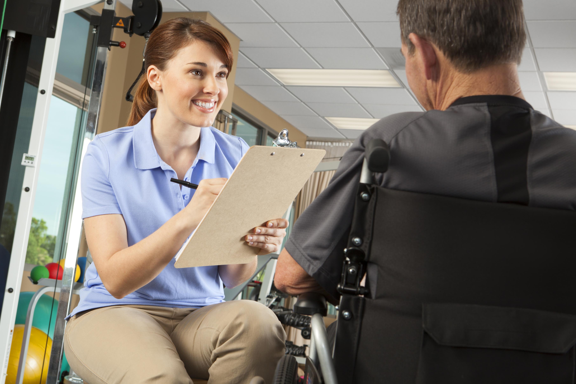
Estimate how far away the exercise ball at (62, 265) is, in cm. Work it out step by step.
Edge pixels: (61, 259), (79, 278)
True span ≈ 12.5 cm
Apparent span = √((79 − 61)² + (278 − 259)²) = 26 px
Focal length ≈ 530 px
Distance = focal length × true span / apparent span = 530 × 12.5 / 26 = 254.8 cm
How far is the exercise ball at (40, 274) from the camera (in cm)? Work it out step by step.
Edge pixels: (30, 278), (47, 269)
True span ≈ 9.6 cm
Apparent span = √((47 − 30)² + (278 − 269)²) = 19 px
Distance = focal length × true span / apparent span = 530 × 9.6 / 19 = 267.8 cm
